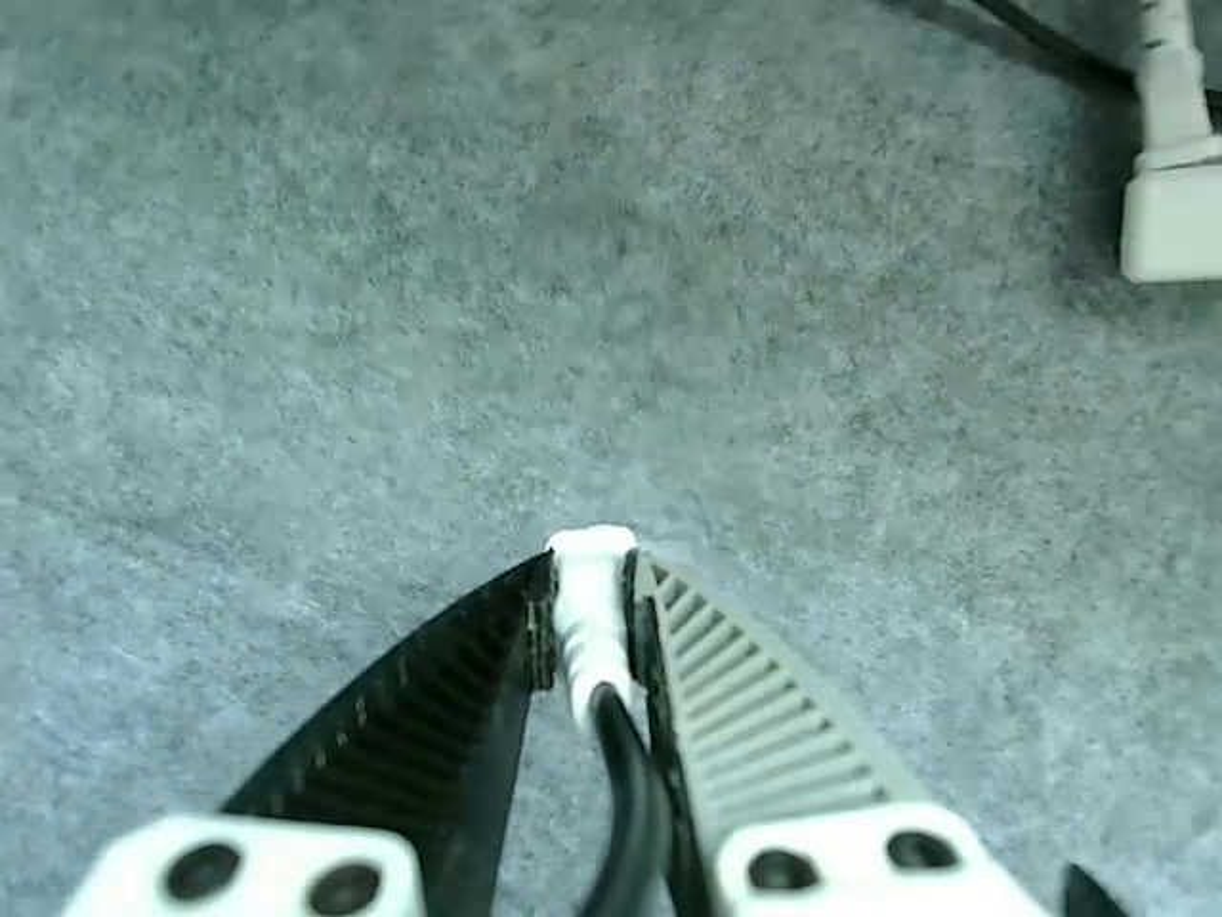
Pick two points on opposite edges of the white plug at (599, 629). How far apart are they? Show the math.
Physical span: about 1.0 cm
Opposite edges: (556, 633), (625, 628)
Span in the image = sqrt((625 - 556)^2 + (633 - 628)^2) = 69 px
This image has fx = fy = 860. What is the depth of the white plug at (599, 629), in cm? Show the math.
Distance = focal length * physical span / span in the image = 860 * 1.0 / 69 = 12.5 cm
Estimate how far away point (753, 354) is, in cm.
18.3
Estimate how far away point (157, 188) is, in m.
0.172
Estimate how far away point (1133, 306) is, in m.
0.184
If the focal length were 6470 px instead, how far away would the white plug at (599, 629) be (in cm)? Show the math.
Distance = focal length * physical span / span in the image = 6470 * 1.0 / 69 = 93.8 cm
